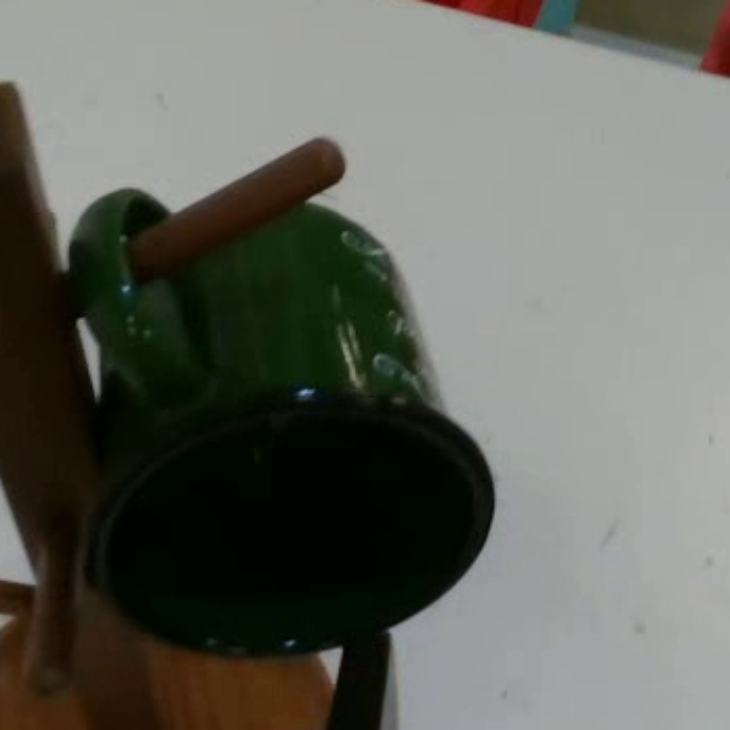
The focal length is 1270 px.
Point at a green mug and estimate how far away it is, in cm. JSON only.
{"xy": [293, 501], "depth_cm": 32.3}
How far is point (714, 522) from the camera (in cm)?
56.7
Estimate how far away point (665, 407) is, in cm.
60.1
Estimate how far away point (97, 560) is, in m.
0.274
